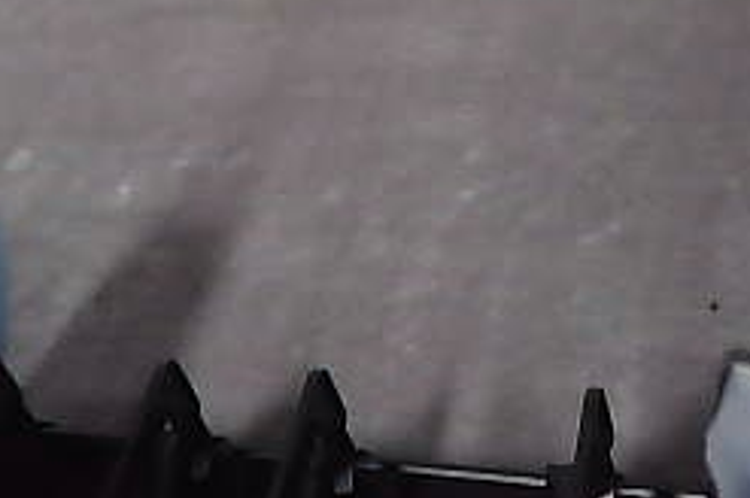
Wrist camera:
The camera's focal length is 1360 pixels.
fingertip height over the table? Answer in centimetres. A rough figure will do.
Approx. 33 cm

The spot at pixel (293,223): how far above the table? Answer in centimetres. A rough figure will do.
Approx. 0 cm

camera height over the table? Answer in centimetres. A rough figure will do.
Approx. 43 cm

